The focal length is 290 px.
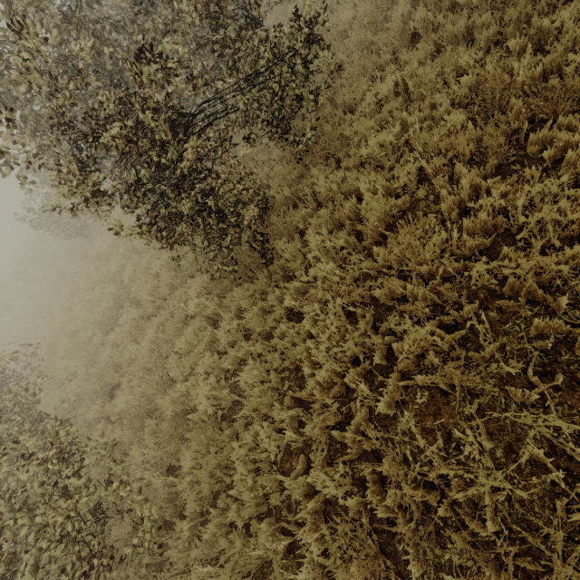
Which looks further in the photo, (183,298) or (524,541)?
(183,298)

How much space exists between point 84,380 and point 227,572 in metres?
7.18

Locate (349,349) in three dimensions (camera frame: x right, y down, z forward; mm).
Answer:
(736, 736, 3594)

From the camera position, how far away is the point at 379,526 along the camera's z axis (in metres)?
2.79

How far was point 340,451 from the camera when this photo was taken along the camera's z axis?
3479 millimetres

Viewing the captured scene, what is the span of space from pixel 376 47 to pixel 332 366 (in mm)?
6789

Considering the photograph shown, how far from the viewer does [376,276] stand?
4160mm

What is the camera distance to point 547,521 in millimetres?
2299

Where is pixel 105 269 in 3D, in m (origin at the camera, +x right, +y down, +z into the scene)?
(-6.81, -0.75, 10.71)

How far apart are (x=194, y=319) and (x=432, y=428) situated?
4.65 meters

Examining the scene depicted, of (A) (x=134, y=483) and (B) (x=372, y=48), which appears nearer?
(A) (x=134, y=483)

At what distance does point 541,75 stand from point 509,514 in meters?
5.02

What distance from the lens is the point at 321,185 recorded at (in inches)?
195

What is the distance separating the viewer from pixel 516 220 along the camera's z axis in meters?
3.18

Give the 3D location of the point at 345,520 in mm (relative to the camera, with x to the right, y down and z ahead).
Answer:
(605, 2504, 3148)

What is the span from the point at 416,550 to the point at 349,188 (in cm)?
464

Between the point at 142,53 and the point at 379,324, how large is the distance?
397 centimetres

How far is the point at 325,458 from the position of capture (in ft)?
11.6

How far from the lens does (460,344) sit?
3168mm

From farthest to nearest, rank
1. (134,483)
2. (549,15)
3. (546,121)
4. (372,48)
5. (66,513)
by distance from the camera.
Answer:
(372,48)
(134,483)
(549,15)
(546,121)
(66,513)

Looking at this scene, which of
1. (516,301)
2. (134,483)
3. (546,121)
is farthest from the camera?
(134,483)

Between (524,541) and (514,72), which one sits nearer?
(524,541)

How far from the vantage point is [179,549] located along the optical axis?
3.99 metres
